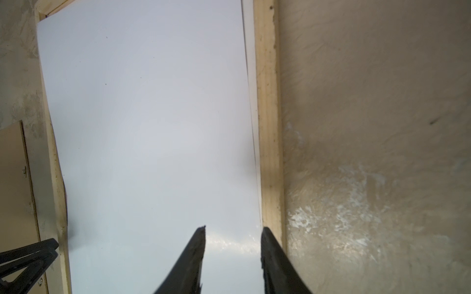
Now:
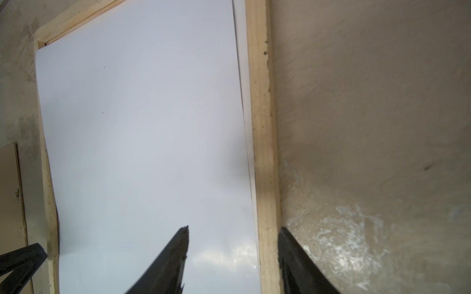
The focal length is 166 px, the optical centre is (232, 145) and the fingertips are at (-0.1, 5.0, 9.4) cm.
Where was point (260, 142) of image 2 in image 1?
[265, 101]
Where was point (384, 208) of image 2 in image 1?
[387, 165]
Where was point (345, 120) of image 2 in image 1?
[351, 78]
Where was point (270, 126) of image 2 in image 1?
[275, 84]
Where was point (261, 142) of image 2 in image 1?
[266, 101]
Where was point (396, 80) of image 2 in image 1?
[405, 33]
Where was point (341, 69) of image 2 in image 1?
[348, 25]
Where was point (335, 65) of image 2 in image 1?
[343, 21]
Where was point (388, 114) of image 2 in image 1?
[395, 69]
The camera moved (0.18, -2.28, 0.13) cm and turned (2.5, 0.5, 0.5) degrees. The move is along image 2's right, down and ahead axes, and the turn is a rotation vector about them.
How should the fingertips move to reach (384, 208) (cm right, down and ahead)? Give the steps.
Match in image 1: (387, 165)
Lens distortion: small
Without the rotation = (387, 165) rotated by (-2.5, -0.5, -0.5) degrees = (385, 171)
Disparity in y = 171 - 208 = -37 px
Pixels from centre = 171 - 145 = 26 px
Depth = (focal length * move down - pixels from centre * move ahead) / disparity = (166 * (-2.28) - 26 * 0.13) / (-37) = (-378.48 - 3.38) / (-37) = -381.86 / (-37) = 10.3 cm
Right of the camera: about 9.5 cm
Down from the camera: about 3.7 cm
Offset = (right, down, depth) - fingertips = (9.5, 3.7, 10.3) - (-0.1, 5.0, 9.4) = (9.6, -1.3, 0.9) cm
If I closed now, would that point be between the fingertips? no
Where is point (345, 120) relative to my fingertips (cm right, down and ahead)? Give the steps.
Match in image 1: (351, 78)
Lens distortion: small
Without the rotation = (351, 78) rotated by (-2.5, -0.5, -0.5) degrees = (346, 86)
Disparity in y = 86 - 120 = -34 px
Pixels from centre = 86 - 145 = -59 px
Depth = (focal length * move down - pixels from centre * move ahead) / disparity = (166 * (-2.28) - (-59) * 0.13) / (-34) = (-378.48 - (-7.67)) / (-34) = -370.81 / (-34) = 10.9 cm
Right of the camera = (x - centre x) * depth / focal length = (345 - 232) * 10.9 / 166 = 7.4 cm
Down from the camera = (y - centre y) * depth / focal length = (120 - 145) * 10.9 / 166 = -1.6 cm
Offset = (right, down, depth) - fingertips = (7.4, -1.6, 10.9) - (-0.1, 5.0, 9.4) = (7.5, -6.6, 1.5) cm
If I closed now, would that point be between the fingertips? no
